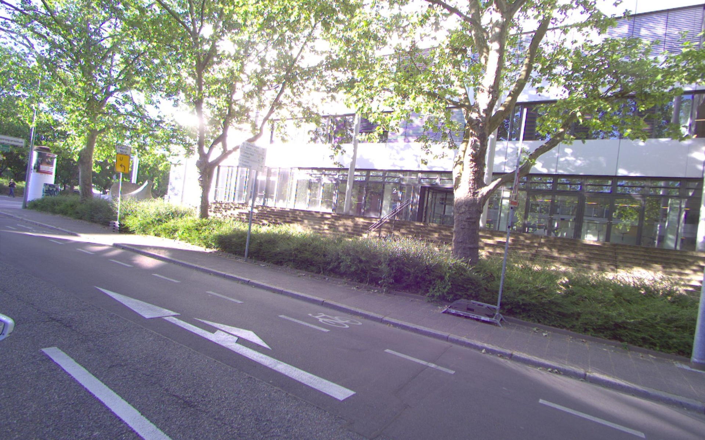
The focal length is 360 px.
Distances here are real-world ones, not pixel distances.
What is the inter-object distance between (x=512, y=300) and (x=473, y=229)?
6.10 feet

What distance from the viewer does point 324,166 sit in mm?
26257

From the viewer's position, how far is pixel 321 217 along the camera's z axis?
2032cm

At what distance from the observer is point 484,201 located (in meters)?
8.58

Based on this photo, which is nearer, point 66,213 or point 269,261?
point 269,261

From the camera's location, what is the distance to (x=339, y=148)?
12854mm

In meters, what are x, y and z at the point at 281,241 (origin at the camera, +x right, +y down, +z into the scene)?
(-2.34, 0.37, 11.66)

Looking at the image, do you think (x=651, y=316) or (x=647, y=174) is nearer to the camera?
(x=651, y=316)

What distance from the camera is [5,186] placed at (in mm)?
40015

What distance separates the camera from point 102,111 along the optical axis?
18567mm

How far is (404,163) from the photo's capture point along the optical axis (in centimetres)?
2296

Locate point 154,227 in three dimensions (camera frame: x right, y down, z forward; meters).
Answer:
(-7.94, -0.10, 14.44)

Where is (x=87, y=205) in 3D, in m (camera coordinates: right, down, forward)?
(-12.78, -1.13, 17.37)

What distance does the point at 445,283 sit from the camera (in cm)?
819

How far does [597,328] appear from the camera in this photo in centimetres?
673

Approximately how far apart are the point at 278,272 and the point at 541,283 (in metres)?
6.57

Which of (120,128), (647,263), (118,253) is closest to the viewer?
(118,253)

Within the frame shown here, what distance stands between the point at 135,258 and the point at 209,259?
76.9 inches

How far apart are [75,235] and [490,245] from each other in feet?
52.8

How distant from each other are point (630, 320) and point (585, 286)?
134cm

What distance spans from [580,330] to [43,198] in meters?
28.7

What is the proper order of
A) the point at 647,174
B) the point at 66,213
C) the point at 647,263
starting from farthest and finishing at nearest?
the point at 66,213, the point at 647,174, the point at 647,263

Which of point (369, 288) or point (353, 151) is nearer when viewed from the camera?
point (369, 288)
